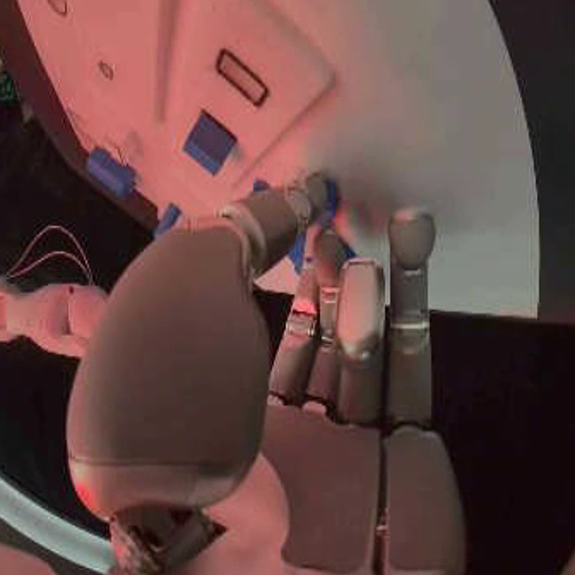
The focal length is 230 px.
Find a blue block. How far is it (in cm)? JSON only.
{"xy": [209, 141], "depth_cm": 10.9}
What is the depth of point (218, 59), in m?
0.079
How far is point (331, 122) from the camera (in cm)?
8.9
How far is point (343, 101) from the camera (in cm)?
7.9
